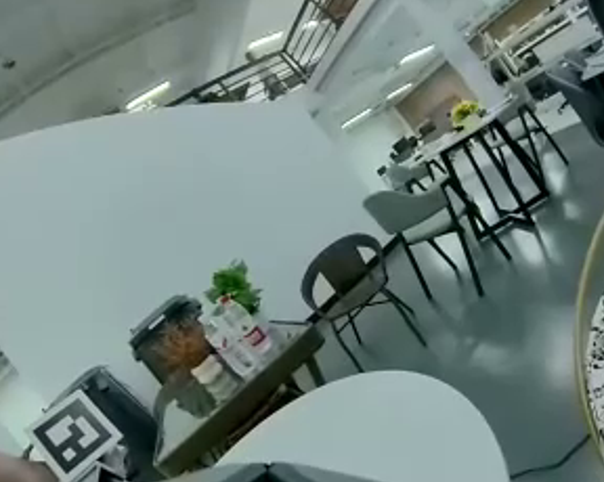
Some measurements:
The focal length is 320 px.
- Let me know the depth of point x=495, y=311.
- 1.48 m.
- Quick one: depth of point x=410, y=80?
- 6.54 m.
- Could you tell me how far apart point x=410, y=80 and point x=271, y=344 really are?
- 7.10 m.
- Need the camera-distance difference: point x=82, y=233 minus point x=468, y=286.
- 0.62 m.
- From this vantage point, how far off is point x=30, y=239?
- 2.31 m.
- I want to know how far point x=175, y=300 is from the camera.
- 2.08 m.
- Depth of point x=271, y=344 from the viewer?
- 1.00 m.
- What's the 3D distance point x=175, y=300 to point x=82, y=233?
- 1.23 m.
